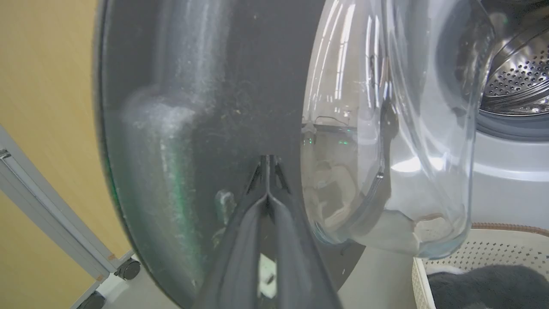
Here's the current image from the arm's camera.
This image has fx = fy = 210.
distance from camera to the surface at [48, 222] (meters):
0.42
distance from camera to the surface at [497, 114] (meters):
0.38
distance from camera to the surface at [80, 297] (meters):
0.49
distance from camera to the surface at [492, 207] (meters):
0.44
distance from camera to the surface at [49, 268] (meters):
0.43
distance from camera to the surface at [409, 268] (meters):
0.51
